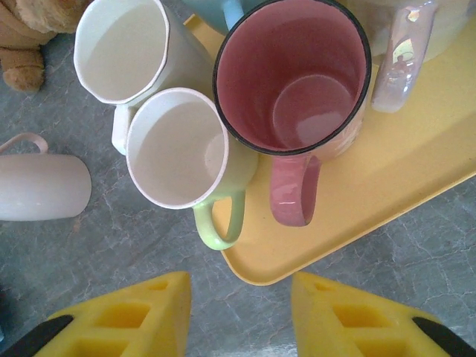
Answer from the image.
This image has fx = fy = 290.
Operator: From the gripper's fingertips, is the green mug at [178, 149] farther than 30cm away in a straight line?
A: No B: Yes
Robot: A
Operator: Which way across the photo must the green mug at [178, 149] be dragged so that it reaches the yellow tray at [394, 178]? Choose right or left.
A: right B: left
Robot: A
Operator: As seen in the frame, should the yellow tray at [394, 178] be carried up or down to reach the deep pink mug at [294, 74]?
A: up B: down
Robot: A
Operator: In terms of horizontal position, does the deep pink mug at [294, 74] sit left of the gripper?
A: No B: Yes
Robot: A
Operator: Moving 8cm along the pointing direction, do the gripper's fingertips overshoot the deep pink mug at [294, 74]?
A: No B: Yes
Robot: A
